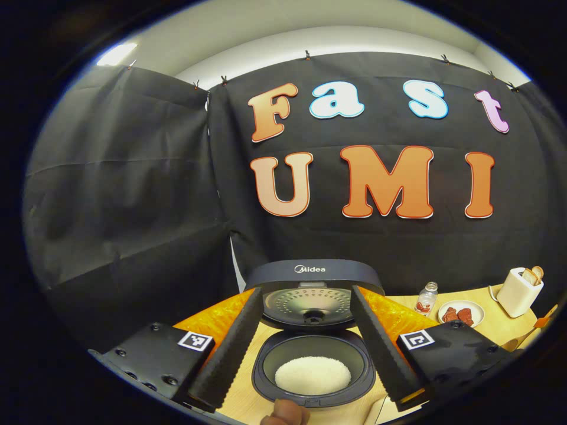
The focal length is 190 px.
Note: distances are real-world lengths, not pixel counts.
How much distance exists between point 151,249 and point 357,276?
0.709 m

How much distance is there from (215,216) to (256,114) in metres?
0.641

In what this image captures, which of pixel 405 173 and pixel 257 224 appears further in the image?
pixel 257 224

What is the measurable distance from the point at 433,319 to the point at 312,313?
0.508 m

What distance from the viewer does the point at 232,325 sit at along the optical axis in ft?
0.292

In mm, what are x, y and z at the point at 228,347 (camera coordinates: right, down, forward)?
(-30, 75, 68)

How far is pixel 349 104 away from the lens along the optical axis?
0.627m

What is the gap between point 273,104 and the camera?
788 millimetres

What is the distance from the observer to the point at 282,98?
757 millimetres

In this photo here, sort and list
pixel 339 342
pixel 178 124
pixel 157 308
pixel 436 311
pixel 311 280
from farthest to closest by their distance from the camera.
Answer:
pixel 178 124
pixel 157 308
pixel 436 311
pixel 339 342
pixel 311 280

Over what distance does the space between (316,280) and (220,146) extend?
3.272 ft

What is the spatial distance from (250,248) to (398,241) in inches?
30.15

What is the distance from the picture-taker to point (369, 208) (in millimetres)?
660

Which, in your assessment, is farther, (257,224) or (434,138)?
(257,224)

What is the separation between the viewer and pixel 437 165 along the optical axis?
507 mm

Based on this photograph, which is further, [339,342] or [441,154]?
[441,154]

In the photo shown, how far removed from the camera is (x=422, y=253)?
0.587 m

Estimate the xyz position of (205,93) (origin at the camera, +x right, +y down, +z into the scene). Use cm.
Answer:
(-54.7, -89.1, 94.2)

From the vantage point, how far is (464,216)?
0.474m

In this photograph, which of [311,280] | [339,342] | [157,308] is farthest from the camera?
[157,308]

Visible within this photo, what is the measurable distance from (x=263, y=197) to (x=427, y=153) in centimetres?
75.7

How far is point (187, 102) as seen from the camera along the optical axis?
2.665 ft

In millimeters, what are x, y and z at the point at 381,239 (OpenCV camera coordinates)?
(381, 121, 662)
